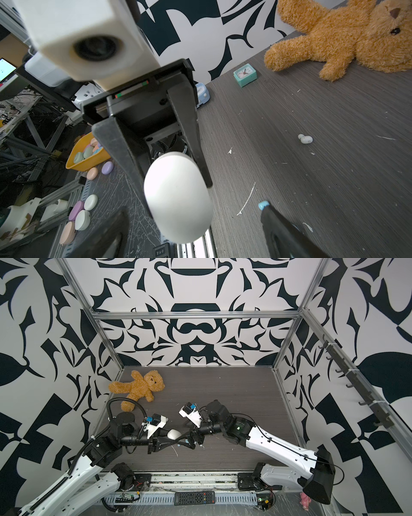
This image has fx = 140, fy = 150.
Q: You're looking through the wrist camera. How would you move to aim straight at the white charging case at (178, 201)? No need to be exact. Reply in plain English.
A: Needs 0.01 m left and 0.01 m up to point at the white charging case at (178, 201).
